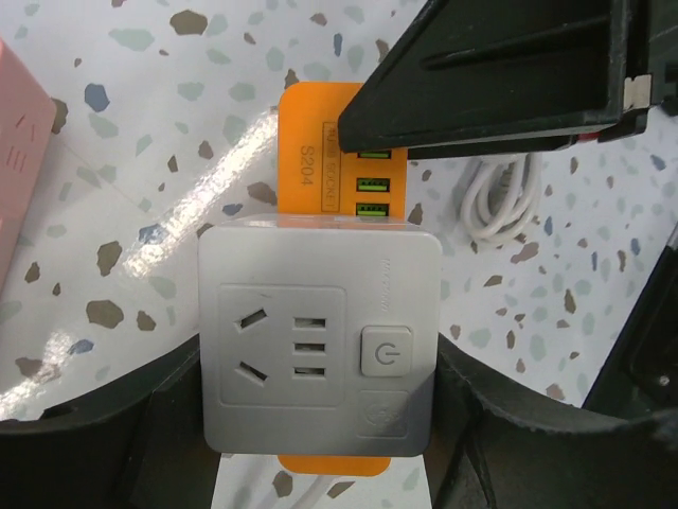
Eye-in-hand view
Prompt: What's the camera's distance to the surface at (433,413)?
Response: 106 mm

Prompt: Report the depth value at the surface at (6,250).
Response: 200 mm

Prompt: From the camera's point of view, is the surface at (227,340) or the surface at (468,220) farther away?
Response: The surface at (468,220)

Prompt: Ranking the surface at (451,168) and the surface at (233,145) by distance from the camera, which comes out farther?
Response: The surface at (451,168)

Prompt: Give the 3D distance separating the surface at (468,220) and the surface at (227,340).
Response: 230 mm

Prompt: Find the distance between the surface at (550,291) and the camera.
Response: 334 mm

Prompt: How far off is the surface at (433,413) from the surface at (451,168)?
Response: 235 mm

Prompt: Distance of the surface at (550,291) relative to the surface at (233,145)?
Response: 267 mm

